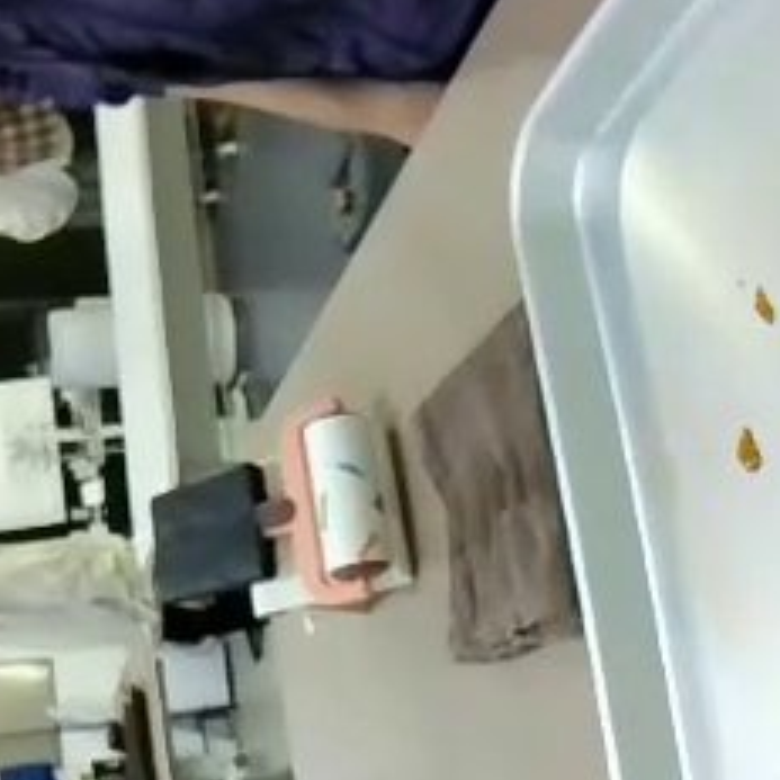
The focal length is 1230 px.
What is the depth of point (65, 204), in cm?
536.5
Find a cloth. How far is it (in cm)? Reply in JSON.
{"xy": [484, 423], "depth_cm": 63.6}
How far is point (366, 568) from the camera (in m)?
0.782
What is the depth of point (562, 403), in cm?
51.6
